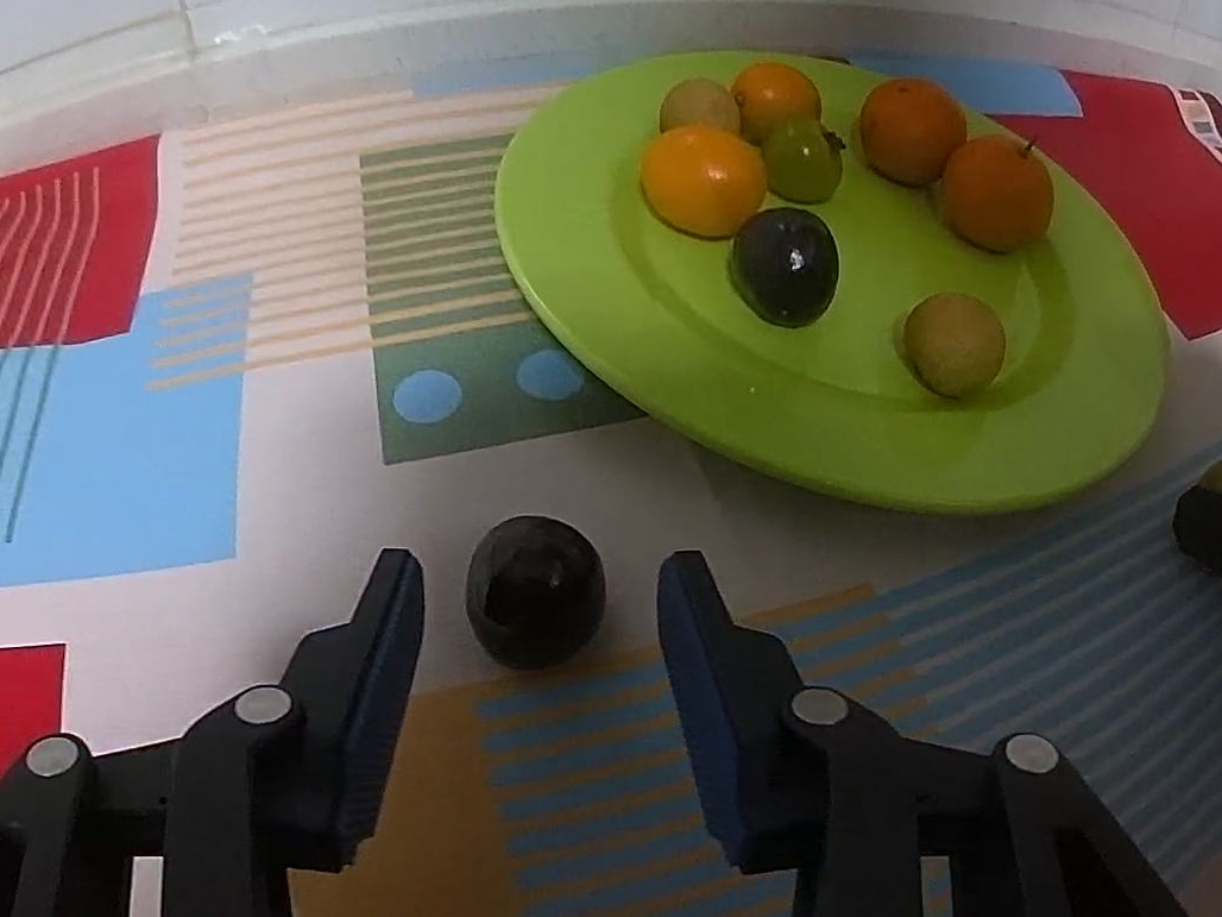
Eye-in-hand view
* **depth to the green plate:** 0.142 metres
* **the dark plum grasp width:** 0.025 metres
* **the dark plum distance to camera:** 0.120 metres
